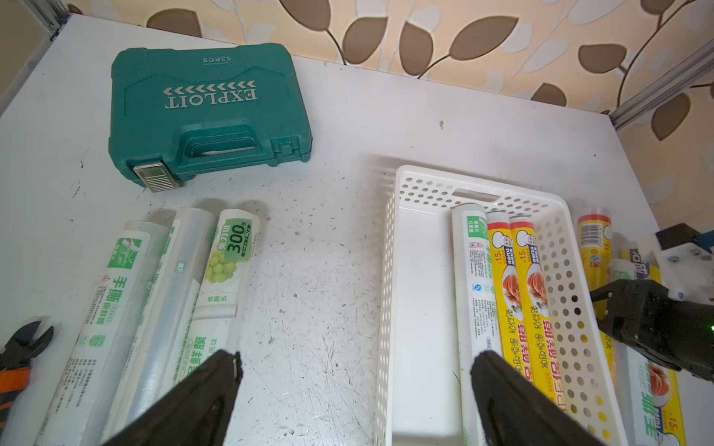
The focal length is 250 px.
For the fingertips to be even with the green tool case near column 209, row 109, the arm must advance 30 centimetres.
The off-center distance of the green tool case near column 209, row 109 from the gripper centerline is 20 centimetres left.
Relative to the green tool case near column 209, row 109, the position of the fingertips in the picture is lower.
